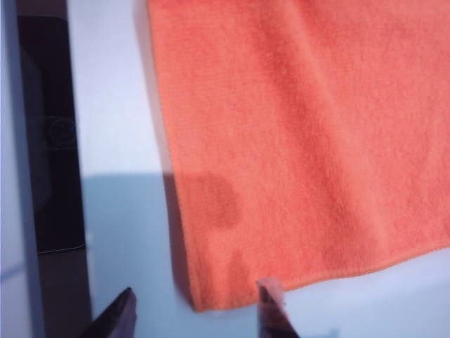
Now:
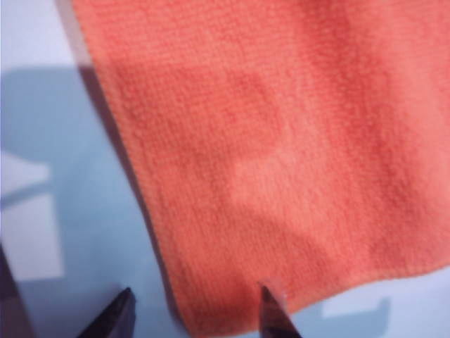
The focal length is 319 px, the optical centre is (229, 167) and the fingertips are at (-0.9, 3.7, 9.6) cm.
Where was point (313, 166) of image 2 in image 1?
[284, 192]
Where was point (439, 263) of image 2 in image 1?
[368, 266]
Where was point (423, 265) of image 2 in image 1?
[358, 267]
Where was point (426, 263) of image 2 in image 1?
[360, 265]
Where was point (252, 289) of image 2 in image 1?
[240, 276]
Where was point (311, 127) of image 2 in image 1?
[283, 167]
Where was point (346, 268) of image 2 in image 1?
[307, 268]
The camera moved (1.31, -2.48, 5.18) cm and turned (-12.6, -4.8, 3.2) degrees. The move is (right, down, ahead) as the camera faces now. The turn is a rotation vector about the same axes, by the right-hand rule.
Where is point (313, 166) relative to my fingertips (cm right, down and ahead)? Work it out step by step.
Match in image 1: (284, 192)
Lens distortion: small
Without the rotation = (284, 192) rotated by (12.6, 4.8, -3.2) degrees = (312, 117)
Disparity in y = 117 - 166 = -49 px
Pixels from centre = 117 - 167 = -50 px
Depth = (focal length × move down - pixels from centre × move ahead) / disparity = (319 × (-2.48) - (-50) × 5.18) / (-49) = (-791.12 - (-259)) / (-49) = -532.12 / (-49) = 10.9 cm
Right of the camera = (x - centre x) × depth / focal length = (313 - 229) × 10.9 / 319 = 2.9 cm
Down from the camera = (y - centre y) × depth / focal length = (166 - 167) × 10.9 / 319 = 0.0 cm
Offset = (right, down, depth) - fingertips = (2.9, 0.0, 10.9) - (-0.9, 3.7, 9.6) = (3.8, -3.7, 1.3) cm
Between the fingers? no
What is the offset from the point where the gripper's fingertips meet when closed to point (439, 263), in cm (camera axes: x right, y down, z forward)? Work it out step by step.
Match in image 1: (368, 266)
Lens distortion: small
Without the rotation = (368, 266) rotated by (12.6, 4.8, -3.2) degrees = (398, 187)
Disparity in y = 187 - 263 = -76 px
Pixels from centre = 187 - 167 = 20 px
Depth = (focal length × move down - pixels from centre × move ahead) / disparity = (319 × (-2.48) - 20 × 5.18) / (-76) = (-791.12 - 103.6) / (-76) = -894.72 / (-76) = 11.8 cm
Right of the camera = (x - centre x) × depth / focal length = (439 - 229) × 11.8 / 319 = 7.8 cm
Down from the camera = (y - centre y) × depth / focal length = (263 - 167) × 11.8 / 319 = 3.6 cm
Offset = (right, down, depth) - fingertips = (7.8, 3.6, 11.8) - (-0.9, 3.7, 9.6) = (8.7, -0.1, 2.2) cm
Between the fingers? no
